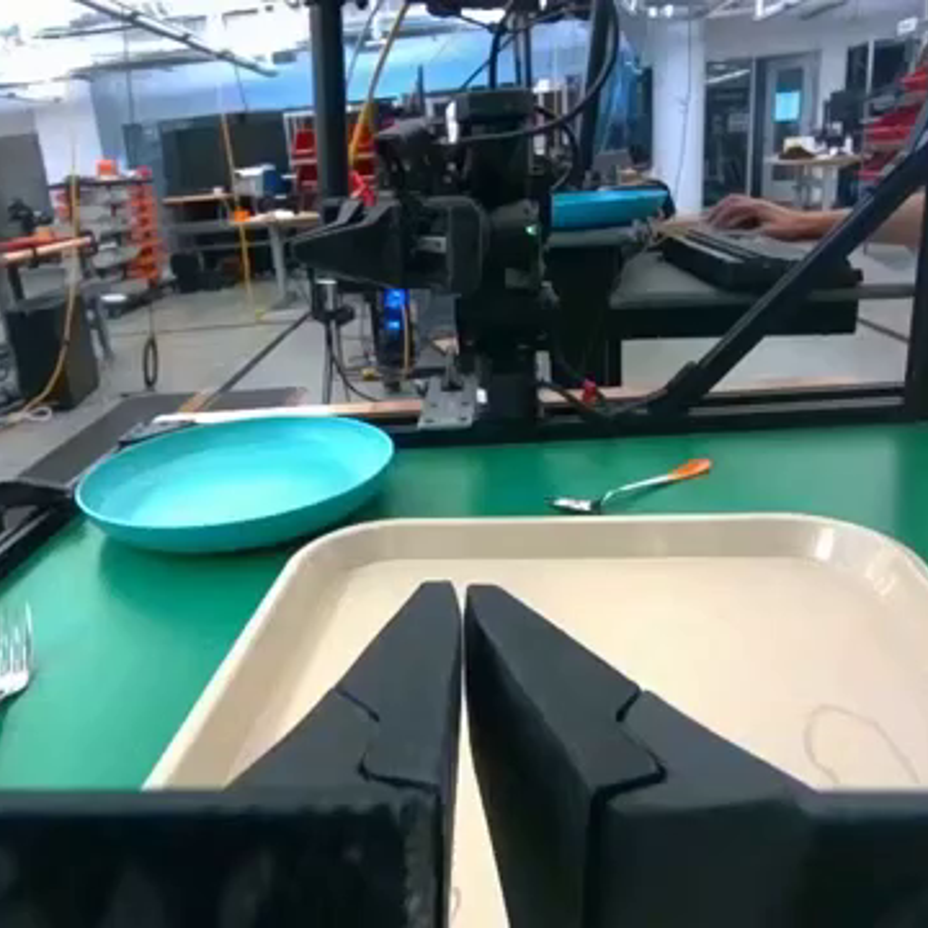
the tray @ [777, 619] in-plane TCP correction - 8 inches right, 7 inches down.
the tray @ [777, 619] depth from viewpoint - 19 inches.
